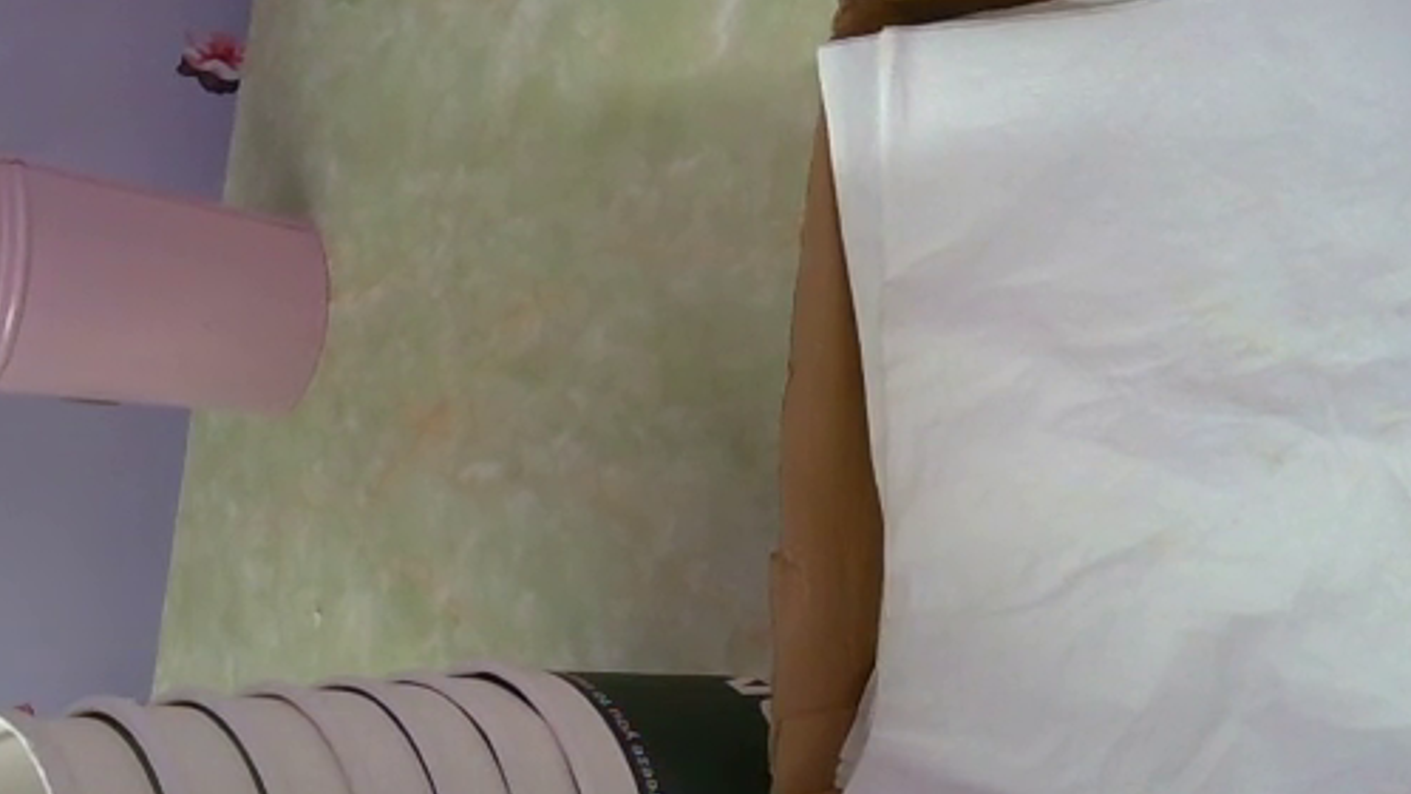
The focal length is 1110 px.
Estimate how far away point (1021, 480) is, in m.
0.251
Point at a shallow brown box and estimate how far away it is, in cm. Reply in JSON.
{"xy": [828, 560], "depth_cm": 27.7}
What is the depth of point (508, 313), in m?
0.447
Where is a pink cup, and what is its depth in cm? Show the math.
Pixel: (106, 290)
Edge pixels: (120, 400), (155, 194)
Size in the image = sqrt((155 - 120)^2 + (400 - 194)^2) = 209 px
Physical size ≈ 9.7 cm
Distance from the camera = focal length * physical size / size in the image = 1110 * 9.7 / 209 = 51.5 cm
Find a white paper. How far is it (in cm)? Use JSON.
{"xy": [1225, 259], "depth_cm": 22.7}
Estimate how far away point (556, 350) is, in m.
0.424
